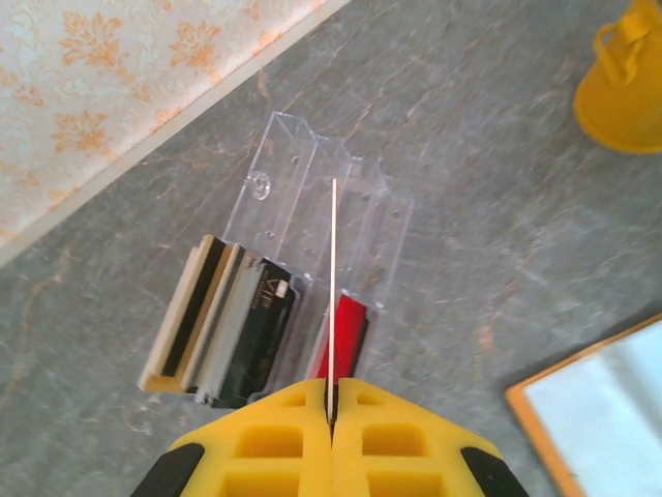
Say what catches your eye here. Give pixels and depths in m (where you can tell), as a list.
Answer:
- clear rack (300,166)
- red card (347,337): 0.295 m

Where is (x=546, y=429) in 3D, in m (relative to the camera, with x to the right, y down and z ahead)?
(0.151, 0.123, 0.275)

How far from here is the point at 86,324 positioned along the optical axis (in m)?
0.379

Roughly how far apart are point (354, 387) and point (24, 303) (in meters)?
0.439

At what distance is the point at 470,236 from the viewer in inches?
13.11

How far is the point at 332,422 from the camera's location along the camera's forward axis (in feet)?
0.233

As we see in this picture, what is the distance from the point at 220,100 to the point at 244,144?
2.55 inches

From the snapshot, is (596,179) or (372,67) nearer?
(596,179)

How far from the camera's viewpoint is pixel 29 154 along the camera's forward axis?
0.387 metres

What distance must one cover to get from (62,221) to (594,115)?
1.659ft

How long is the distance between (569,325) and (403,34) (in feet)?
1.016

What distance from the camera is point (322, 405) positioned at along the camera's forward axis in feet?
0.254

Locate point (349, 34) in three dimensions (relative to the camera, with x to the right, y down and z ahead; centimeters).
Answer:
(2.4, -22.3, 42.0)

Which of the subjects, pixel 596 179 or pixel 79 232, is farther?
pixel 79 232

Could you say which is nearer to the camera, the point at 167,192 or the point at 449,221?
the point at 449,221

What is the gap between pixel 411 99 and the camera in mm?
382

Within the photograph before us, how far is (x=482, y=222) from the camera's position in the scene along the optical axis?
1.098 feet

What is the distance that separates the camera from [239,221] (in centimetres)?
37.9
